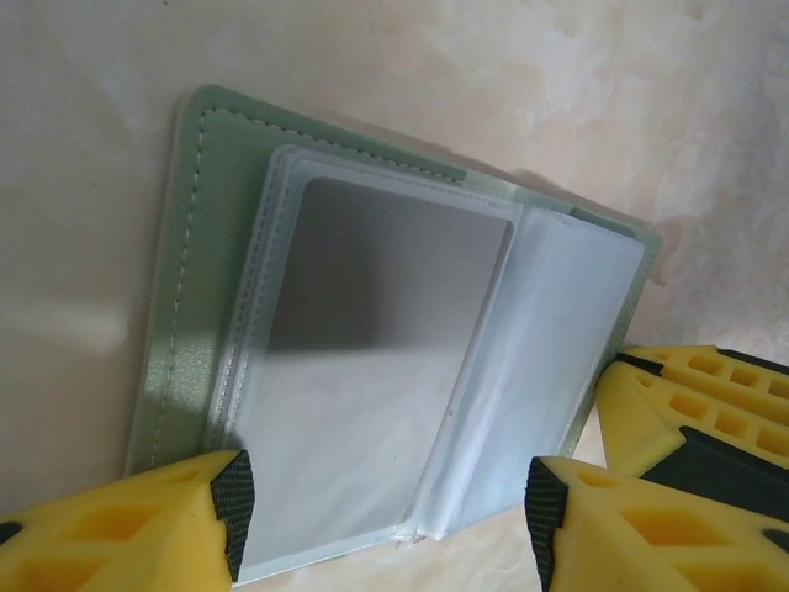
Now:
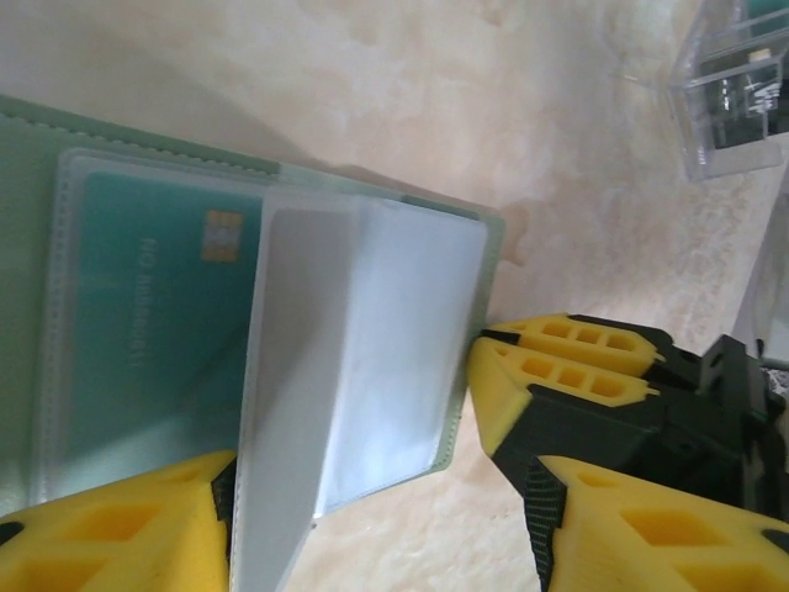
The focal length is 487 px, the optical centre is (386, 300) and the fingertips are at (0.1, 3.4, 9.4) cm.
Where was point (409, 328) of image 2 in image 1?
[555, 348]
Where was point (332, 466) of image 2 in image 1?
[462, 489]
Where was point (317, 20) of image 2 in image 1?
[526, 7]
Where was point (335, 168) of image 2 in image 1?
[512, 174]
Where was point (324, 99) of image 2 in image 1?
[516, 96]
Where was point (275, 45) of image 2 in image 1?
[481, 33]
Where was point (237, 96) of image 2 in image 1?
[436, 89]
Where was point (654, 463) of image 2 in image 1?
out of view
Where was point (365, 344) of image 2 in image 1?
[515, 368]
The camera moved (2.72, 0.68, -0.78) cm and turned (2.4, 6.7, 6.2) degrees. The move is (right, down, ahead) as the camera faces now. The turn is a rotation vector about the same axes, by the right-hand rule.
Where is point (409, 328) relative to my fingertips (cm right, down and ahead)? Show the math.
Same point in image 1: (555, 348)
Lens distortion: small
Corrected for the turn = (555, 348) rotated by (-2.4, -6.7, -6.2) degrees = (499, 352)
Shift in x = 499 - 409 = 90 px
Pixels from centre = 499 - 386 = 113 px
Depth = (focal length · move right - pixels from centre · move ahead) / shift = (487 · 2.72 - 113 · (-0.78)) / 90 = (1324.64 - (-88.14)) / 90 = 1412.78 / 90 = 15.7 cm
Right of the camera = (x - centre x) · depth / focal length = (409 - 386) · 15.7 / 487 = 0.7 cm
Down from the camera = (y - centre y) · depth / focal length = (328 - 300) · 15.7 / 487 = 0.9 cm
Offset = (right, down, depth) - fingertips = (0.7, 0.9, 15.7) - (0.1, 3.4, 9.4) = (0.6, -2.5, 6.3) cm
Would the fingertips close on that exact spot? no
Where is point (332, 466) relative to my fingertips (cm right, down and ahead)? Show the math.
Same point in image 1: (462, 489)
Lens distortion: small
Corrected for the turn = (462, 489) rotated by (-2.4, -6.7, -6.2) degrees = (426, 504)
Shift in x = 426 - 332 = 94 px
Pixels from centre = 426 - 386 = 40 px
Depth = (focal length · move right - pixels from centre · move ahead) / shift = (487 · 2.72 - 40 · (-0.78)) / 94 = (1324.64 - (-31.2)) / 94 = 1355.84 / 94 = 14.4 cm
Right of the camera = (x - centre x) · depth / focal length = (332 - 386) · 14.4 / 487 = -1.6 cm
Down from the camera = (y - centre y) · depth / focal length = (466 - 300) · 14.4 / 487 = 4.9 cm
Offset = (right, down, depth) - fingertips = (-1.6, 4.9, 14.4) - (0.1, 3.4, 9.4) = (-1.7, 1.5, 5.0) cm
Would the fingertips close on that exact spot? no
